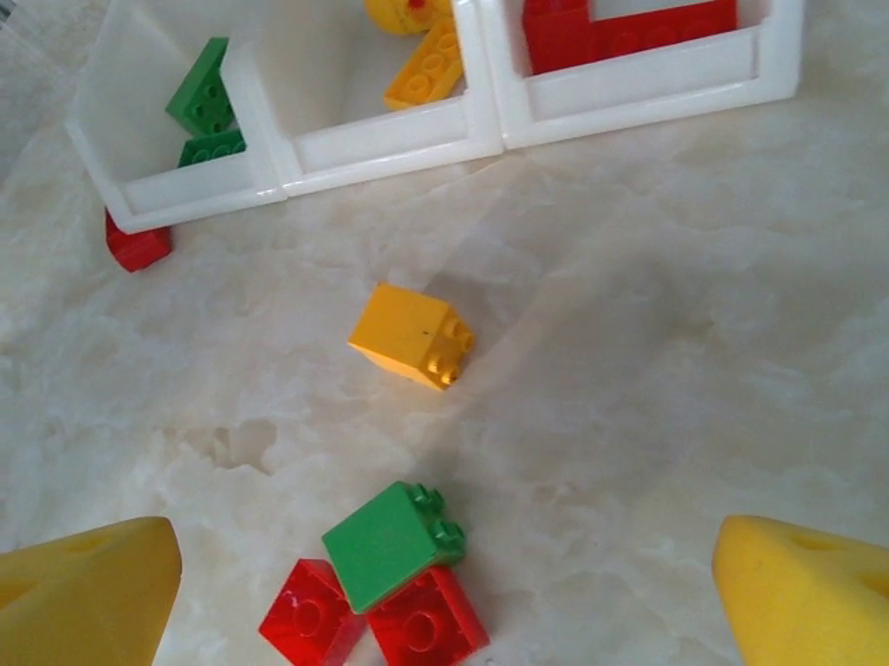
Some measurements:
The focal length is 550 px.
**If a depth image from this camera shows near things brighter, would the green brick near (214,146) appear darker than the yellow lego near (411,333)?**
yes

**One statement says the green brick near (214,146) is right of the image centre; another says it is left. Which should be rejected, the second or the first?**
the first

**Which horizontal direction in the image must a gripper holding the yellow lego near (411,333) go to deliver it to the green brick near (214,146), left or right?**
left

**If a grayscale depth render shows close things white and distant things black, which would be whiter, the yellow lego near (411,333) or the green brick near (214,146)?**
the yellow lego

